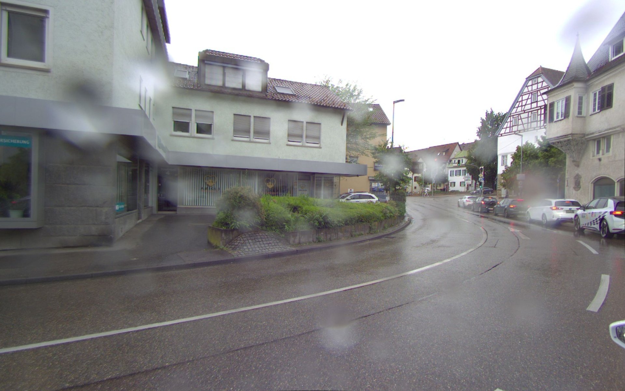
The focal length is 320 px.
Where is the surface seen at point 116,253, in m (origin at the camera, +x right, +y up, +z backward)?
(-4.89, -1.31, -7.92)

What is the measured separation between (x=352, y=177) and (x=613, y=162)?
20330 millimetres

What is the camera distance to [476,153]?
73.6m

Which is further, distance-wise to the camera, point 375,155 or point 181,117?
point 375,155

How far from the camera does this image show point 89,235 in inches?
337

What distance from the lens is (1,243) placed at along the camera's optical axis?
13.6ft

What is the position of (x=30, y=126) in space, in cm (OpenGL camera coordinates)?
(-690, 165, -777)

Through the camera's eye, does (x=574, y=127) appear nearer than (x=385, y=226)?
No

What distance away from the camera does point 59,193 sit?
8.30 meters

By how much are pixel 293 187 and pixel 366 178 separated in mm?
15547

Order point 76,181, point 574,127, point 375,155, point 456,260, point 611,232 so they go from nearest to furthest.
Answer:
point 456,260
point 76,181
point 611,232
point 375,155
point 574,127

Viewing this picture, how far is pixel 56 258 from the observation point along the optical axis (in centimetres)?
735

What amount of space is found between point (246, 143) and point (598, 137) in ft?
75.6

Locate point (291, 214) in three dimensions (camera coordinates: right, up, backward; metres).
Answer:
(-0.79, -0.55, -10.89)

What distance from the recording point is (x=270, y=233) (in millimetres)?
9761

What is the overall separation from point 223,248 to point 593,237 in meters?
13.4

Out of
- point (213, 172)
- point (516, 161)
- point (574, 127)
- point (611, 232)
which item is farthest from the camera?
point (516, 161)

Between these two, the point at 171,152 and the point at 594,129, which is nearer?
the point at 171,152

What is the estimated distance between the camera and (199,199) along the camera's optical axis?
1808cm

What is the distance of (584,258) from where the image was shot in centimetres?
797

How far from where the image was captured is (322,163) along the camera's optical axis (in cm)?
1957

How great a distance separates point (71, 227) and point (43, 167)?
5.27ft

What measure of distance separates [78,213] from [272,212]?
5.22m
